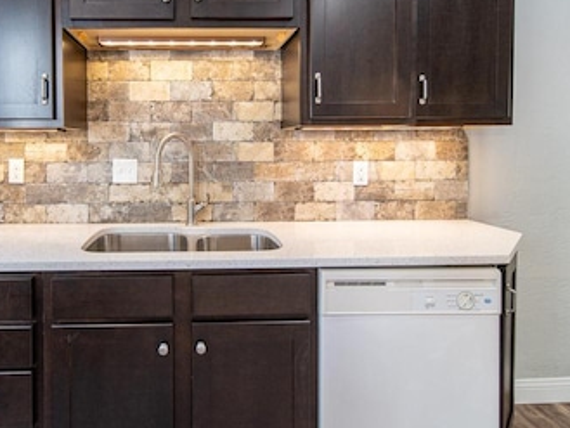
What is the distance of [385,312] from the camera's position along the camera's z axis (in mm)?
1829

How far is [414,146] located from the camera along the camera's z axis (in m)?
2.54

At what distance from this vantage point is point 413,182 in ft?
8.39

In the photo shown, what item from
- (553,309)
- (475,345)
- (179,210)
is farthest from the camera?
(553,309)

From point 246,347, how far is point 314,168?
1004mm

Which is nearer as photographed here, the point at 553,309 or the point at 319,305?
the point at 319,305

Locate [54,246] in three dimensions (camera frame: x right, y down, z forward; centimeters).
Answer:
(-87, 13, 173)

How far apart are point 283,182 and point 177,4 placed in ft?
3.24

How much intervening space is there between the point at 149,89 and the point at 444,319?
5.12ft

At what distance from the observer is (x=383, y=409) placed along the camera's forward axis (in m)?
1.88

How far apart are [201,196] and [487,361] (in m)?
1.31

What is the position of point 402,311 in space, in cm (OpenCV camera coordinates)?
(39, 33, 184)

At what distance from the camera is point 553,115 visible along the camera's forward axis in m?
2.70

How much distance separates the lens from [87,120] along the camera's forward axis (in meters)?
2.17

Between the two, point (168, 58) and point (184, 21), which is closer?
point (184, 21)

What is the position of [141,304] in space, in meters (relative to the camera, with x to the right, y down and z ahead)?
(-0.50, 0.31, 1.65)

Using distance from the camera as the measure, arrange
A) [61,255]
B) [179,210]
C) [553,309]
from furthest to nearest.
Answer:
[553,309]
[179,210]
[61,255]

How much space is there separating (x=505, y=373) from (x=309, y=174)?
110cm

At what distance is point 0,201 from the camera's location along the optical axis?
2126mm

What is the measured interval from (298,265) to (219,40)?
1.07 meters

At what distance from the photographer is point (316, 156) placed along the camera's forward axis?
2431 millimetres

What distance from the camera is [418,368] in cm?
188

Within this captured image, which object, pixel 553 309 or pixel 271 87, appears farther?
pixel 553 309
